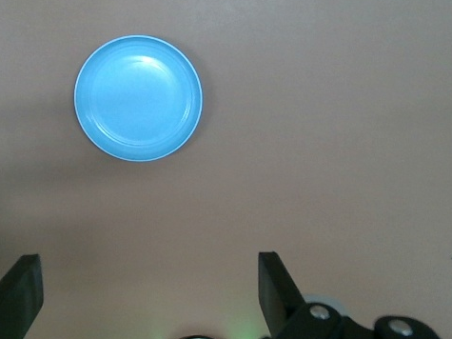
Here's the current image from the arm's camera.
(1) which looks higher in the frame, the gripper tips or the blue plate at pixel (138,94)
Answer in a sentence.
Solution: In the frame, the blue plate at pixel (138,94) appears higher than the gripper tips.
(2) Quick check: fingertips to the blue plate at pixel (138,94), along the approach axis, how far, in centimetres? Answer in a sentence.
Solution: For the fingertips to be even with the blue plate at pixel (138,94), the arm must advance 43.3 cm.
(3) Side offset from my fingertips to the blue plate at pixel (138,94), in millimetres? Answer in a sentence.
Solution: Seen from the wrist camera, the blue plate at pixel (138,94) is offset from the fingertips by 44 mm left.
